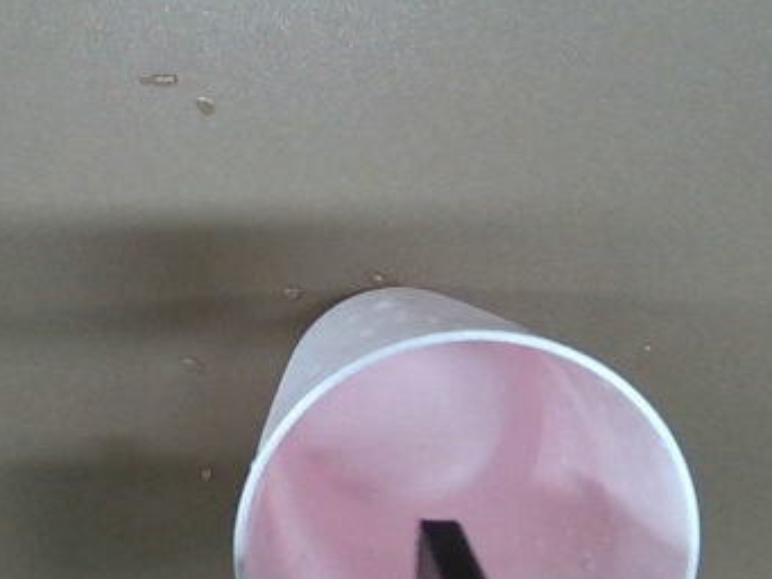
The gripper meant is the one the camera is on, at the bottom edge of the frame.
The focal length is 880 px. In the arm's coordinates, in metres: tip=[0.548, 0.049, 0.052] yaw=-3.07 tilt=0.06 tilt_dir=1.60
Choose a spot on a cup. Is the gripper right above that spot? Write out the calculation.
Cup: at (524, 437)
Where the gripper would land: (219, 424)
Gap right in the picture ≈ 0.074 m
Gap up in the picture ≈ 0.001 m
Picture right, in the arm's axes = (cos(yaw), sin(yaw)) = (cos(-3.07), sin(-3.07)) = (-0.997, -0.072)
Picture up, in the arm's axes = (-sin(yaw), cos(yaw)) = (0.072, -0.997)
Move = gap right × picture right + gap up × picture up = 0.074 × (-0.997, -0.072) + 0.001 × (0.072, -0.997) = (-0.074, -0.006) m
Target = tip + move = (0.548, 0.049) + (-0.074, -0.006) = (0.474, 0.043) m
Distance to move = √((-0.074)² + (-0.006)²) = 0.074 m
Lined up (within 0.02 m)? 0.074 ≥ 0.02, so no
